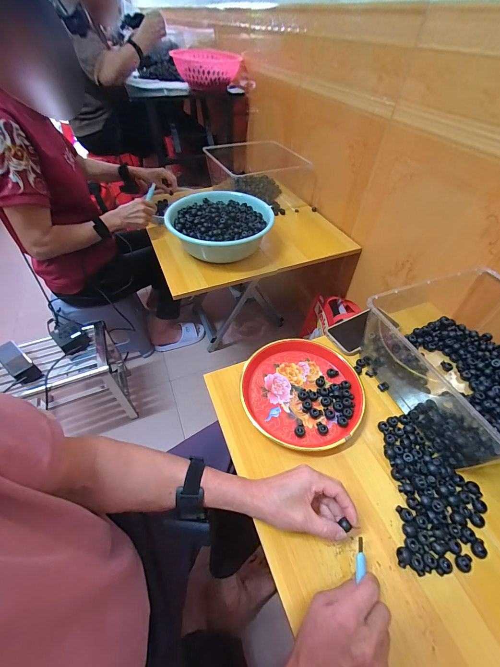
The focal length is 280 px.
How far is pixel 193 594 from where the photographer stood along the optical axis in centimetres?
59.8

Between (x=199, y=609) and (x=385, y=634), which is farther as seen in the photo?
(x=199, y=609)

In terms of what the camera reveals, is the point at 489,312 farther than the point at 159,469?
Yes

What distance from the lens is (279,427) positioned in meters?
0.478

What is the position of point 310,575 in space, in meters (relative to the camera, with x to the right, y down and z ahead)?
(0.078, 0.311, 0.357)

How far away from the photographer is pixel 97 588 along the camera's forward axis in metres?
0.264

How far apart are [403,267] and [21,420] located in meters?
0.795

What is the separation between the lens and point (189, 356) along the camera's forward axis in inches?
44.37

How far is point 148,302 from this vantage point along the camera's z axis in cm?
123.7

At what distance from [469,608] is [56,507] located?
0.488 meters

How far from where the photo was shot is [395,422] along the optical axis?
1.569 feet

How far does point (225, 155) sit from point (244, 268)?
469 millimetres

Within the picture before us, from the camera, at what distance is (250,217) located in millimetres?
766

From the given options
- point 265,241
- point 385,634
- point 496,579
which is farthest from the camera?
point 265,241

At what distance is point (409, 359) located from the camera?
1.813 feet

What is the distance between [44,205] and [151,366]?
0.641 m

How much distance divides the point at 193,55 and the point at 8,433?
108.0 cm

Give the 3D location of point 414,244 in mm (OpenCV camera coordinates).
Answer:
(407, -222, 687)

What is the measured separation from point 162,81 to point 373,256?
934mm

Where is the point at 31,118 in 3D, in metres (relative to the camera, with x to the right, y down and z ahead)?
(-0.414, -0.408, 0.526)

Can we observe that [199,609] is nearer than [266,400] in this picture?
No

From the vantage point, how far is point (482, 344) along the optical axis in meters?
0.548

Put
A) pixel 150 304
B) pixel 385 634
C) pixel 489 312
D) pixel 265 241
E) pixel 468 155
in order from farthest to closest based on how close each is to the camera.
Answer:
pixel 150 304 → pixel 265 241 → pixel 489 312 → pixel 468 155 → pixel 385 634
